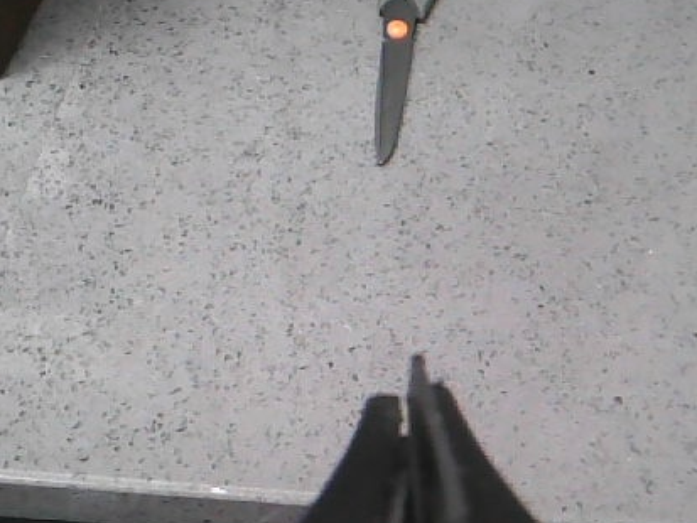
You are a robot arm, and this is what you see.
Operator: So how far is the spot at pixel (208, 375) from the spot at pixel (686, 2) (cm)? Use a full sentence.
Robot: The direct distance between the spot at pixel (208, 375) and the spot at pixel (686, 2) works out to 31.5 cm.
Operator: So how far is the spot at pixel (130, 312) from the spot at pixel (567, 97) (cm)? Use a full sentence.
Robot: The direct distance between the spot at pixel (130, 312) and the spot at pixel (567, 97) works out to 21.8 cm.
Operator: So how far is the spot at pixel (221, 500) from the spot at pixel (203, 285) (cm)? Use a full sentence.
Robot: The direct distance between the spot at pixel (221, 500) and the spot at pixel (203, 285) works out to 8.0 cm.
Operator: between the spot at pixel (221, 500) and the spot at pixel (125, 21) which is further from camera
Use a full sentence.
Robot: As for the spot at pixel (221, 500) and the spot at pixel (125, 21), the farther away is the spot at pixel (125, 21).
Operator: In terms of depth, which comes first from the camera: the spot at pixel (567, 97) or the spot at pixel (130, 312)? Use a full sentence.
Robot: In this photo, of the spot at pixel (567, 97) and the spot at pixel (130, 312), the one closer to the camera is the spot at pixel (130, 312).
